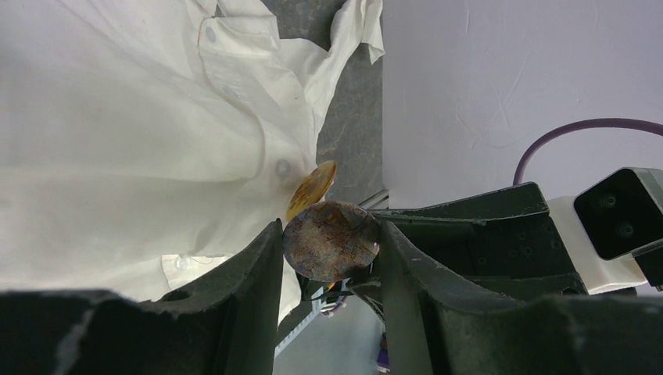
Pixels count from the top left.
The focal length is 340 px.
Depth to the shirt at <117, 141>, please. [m] Number only.
0.145
For this image, determine the depth of the amber disc at <313, 187>. [m] Number only.
0.195
Point <450, 41> and point <433, 208>: which of them is farther from the lens?
point <450, 41>
Tell me how far into the scene point <216, 48> sits, measured from the camera. [m] Number only.
0.273
